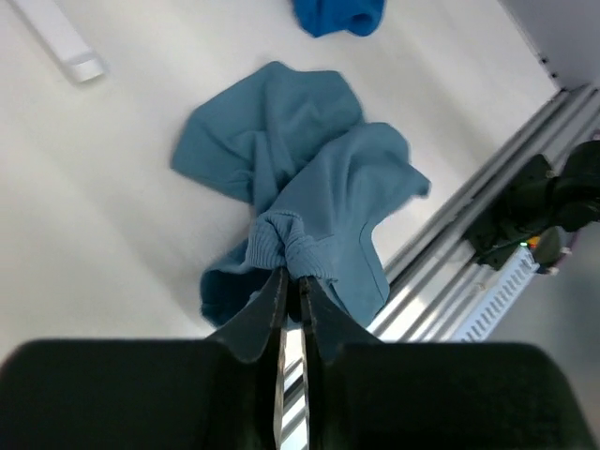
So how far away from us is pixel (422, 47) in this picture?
50.0 cm

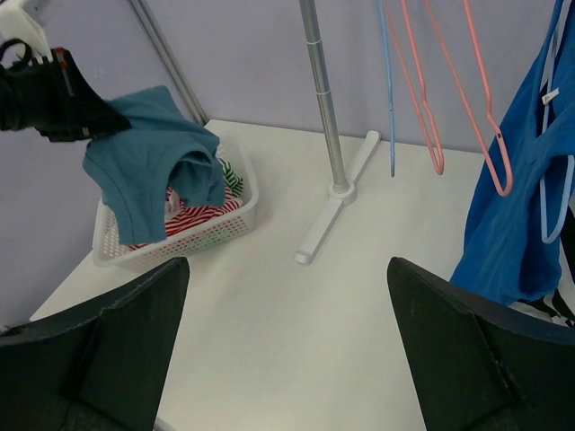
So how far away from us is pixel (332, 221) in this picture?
69.9 cm

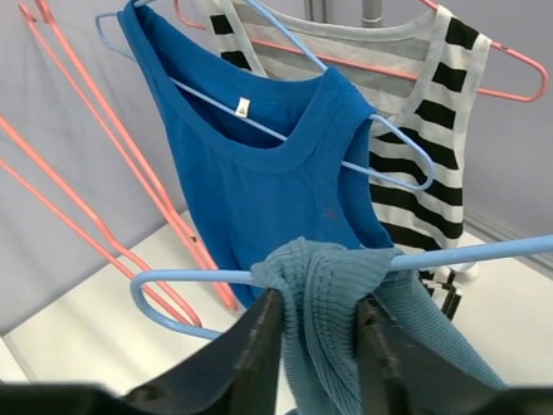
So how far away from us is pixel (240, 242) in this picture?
57.5 cm

